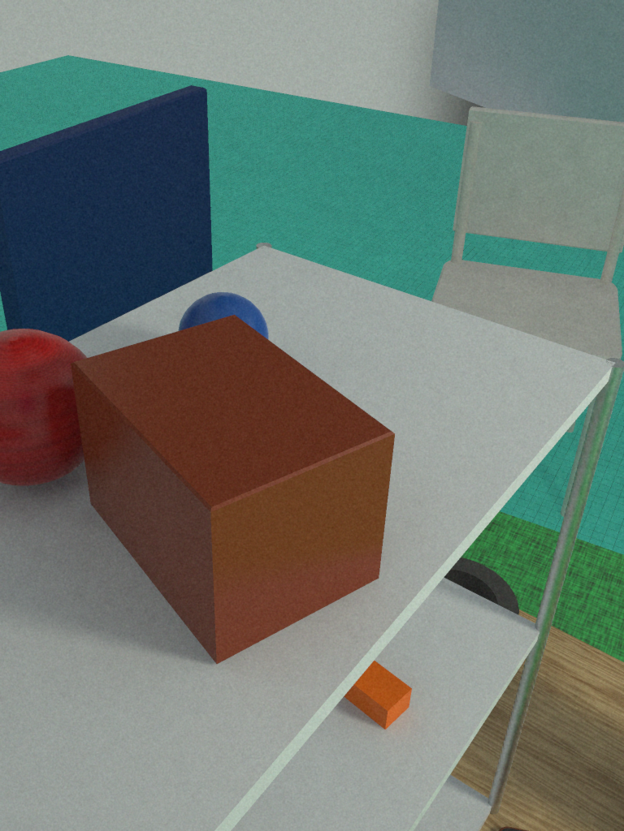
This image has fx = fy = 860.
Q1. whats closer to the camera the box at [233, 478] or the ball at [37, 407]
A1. the box

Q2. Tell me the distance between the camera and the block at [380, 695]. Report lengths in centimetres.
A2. 45.0 cm

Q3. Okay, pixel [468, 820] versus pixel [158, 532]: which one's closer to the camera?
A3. pixel [158, 532]

